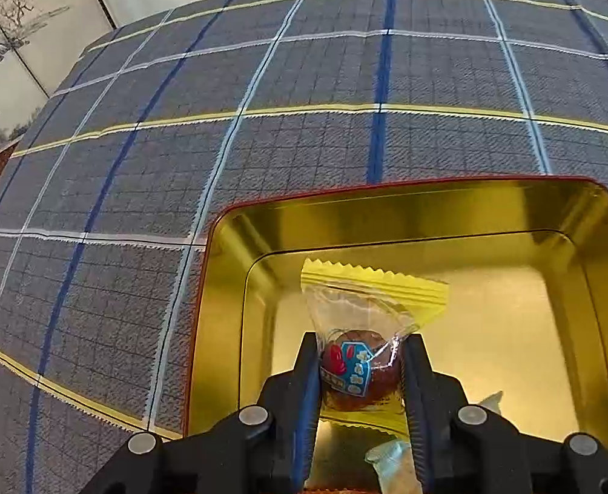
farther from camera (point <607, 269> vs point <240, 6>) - Point <240, 6>
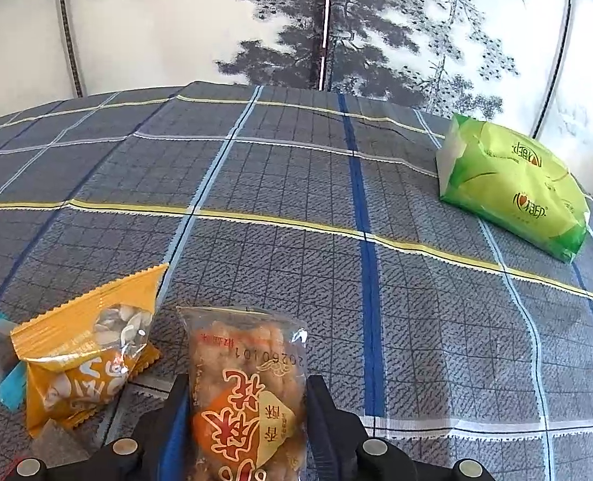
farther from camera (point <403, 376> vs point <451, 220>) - Point <451, 220>
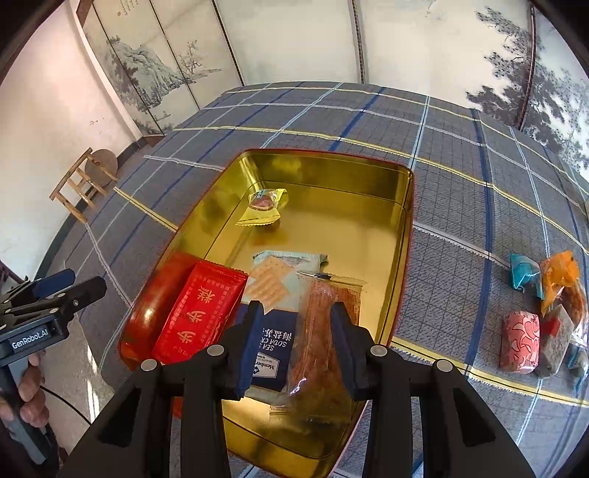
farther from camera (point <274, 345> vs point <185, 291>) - Point <185, 291>
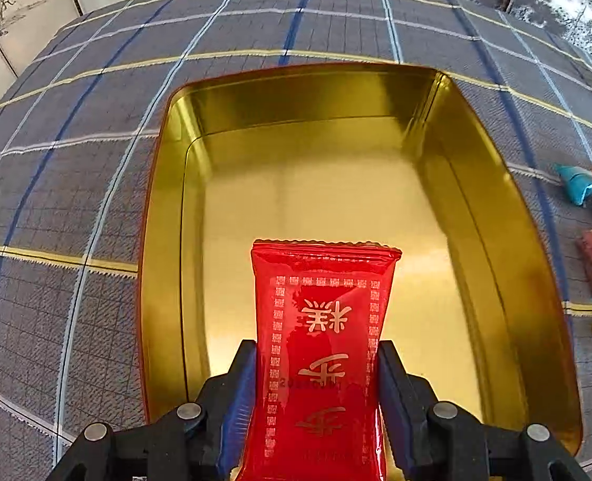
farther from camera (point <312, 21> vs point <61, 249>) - Point <312, 21>
